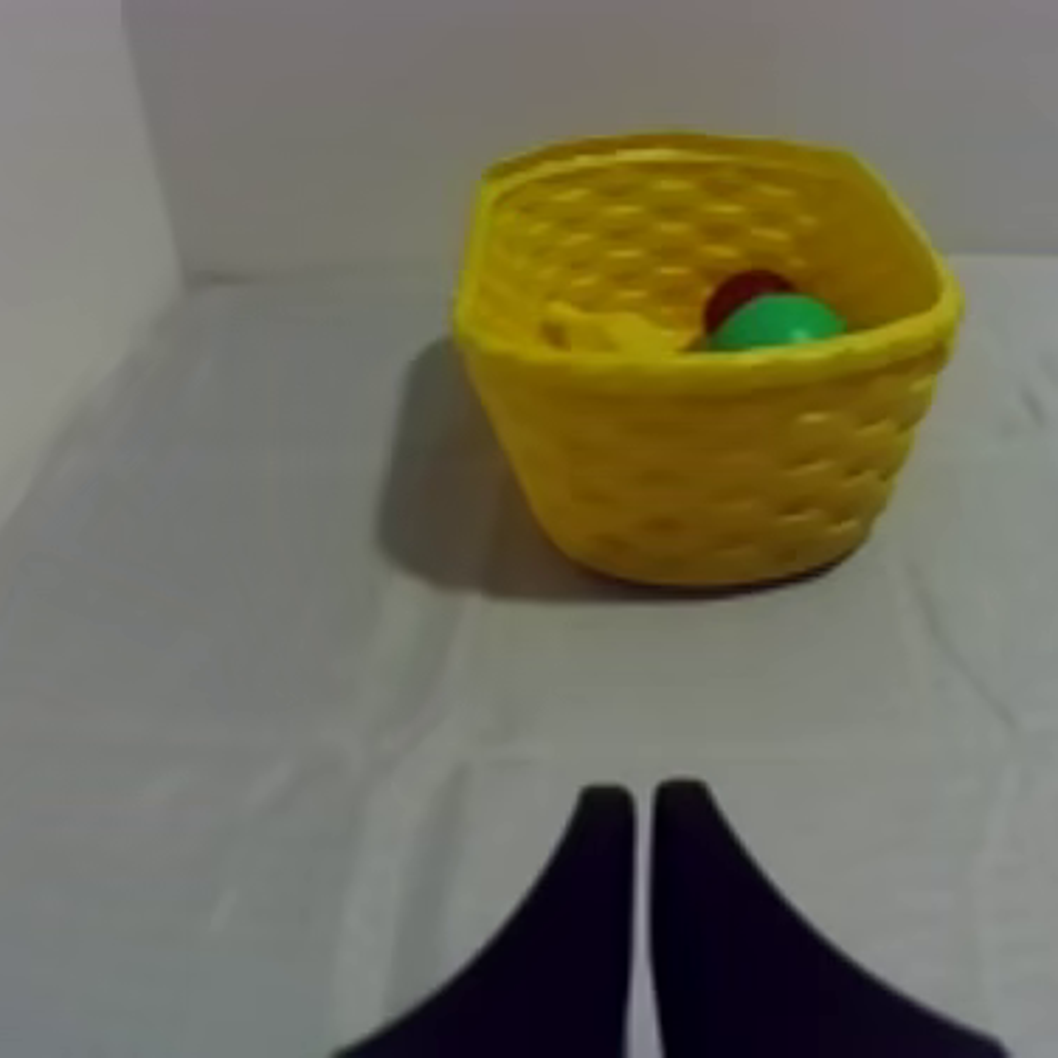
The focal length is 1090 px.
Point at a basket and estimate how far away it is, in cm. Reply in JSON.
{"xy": [704, 465], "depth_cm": 36.1}
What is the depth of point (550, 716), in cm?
37.1
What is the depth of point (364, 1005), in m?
0.29
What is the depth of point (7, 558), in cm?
47.2
